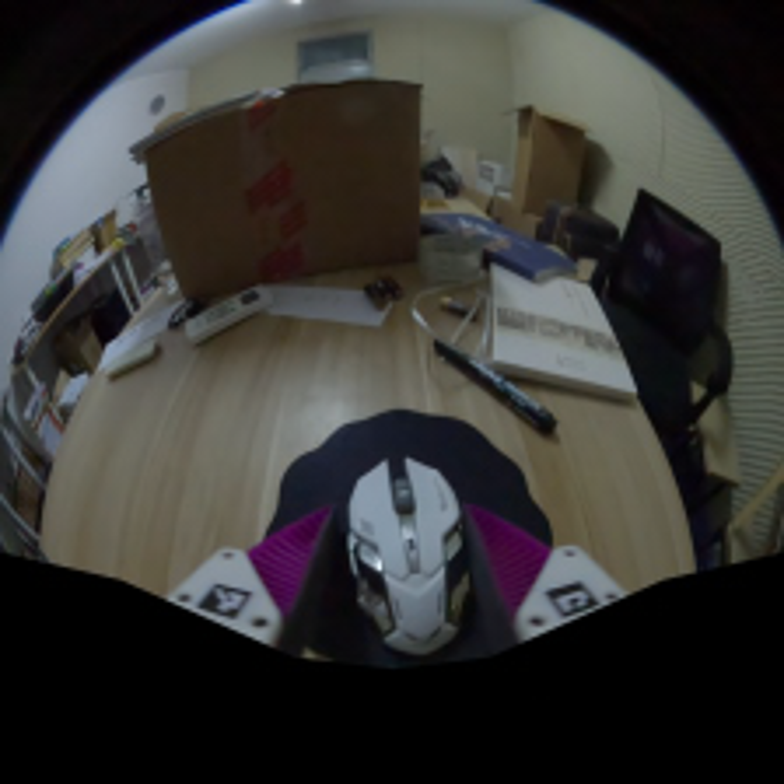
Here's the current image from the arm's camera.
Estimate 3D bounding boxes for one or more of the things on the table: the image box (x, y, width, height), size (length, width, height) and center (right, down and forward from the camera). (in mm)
black marker pen: [434, 340, 122, 94], [139, 16, 16], [92, -6, 270] mm

